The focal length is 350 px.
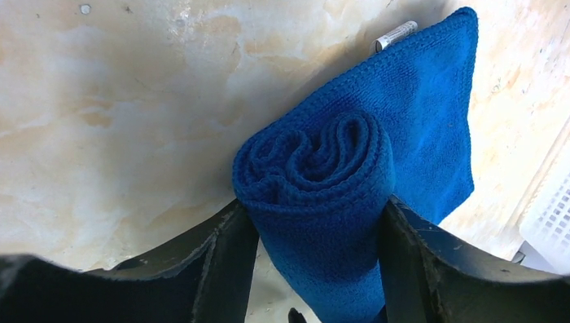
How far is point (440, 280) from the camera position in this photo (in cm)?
7.1

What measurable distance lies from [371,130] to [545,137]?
365 mm

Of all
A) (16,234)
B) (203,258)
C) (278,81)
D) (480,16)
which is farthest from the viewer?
(480,16)

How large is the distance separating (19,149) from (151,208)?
43 millimetres

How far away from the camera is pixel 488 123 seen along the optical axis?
26.4 centimetres

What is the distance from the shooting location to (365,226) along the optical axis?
0.125m

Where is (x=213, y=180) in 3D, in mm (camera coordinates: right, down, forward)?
(-27, 7, 138)

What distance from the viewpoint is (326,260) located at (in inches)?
5.11

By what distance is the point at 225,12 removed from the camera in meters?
0.109

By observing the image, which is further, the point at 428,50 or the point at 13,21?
the point at 428,50

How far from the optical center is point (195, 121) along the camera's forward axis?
12.2cm

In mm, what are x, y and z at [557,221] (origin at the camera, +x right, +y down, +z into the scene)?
(377, 83, 455)

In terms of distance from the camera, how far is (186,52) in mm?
109

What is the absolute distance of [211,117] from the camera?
0.124m

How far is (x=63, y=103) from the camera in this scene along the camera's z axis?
97 millimetres

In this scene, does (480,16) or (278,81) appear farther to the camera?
(480,16)

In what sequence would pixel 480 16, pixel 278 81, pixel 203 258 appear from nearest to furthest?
pixel 203 258
pixel 278 81
pixel 480 16

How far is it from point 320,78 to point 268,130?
0.031 m

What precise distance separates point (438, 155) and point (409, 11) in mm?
90

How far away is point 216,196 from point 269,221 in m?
0.031

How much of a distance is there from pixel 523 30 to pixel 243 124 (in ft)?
0.714

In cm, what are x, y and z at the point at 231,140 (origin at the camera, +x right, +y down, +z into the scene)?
(-2.0, -0.8, 13.4)
